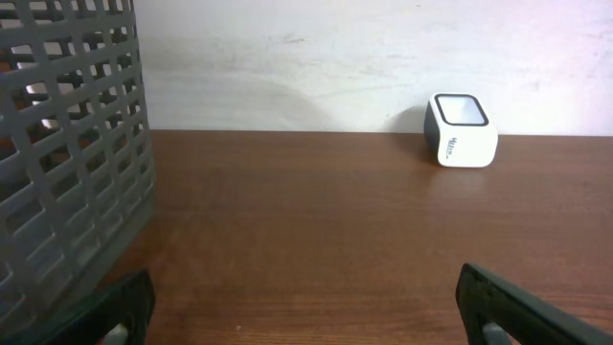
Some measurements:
How far must the jaws travel forward to reach the level of the dark grid-walled bin at pixel (78, 176), in cm? A rough figure will do. 14
am i left of the dark grid-walled bin at pixel (78, 176)
True or false? False.
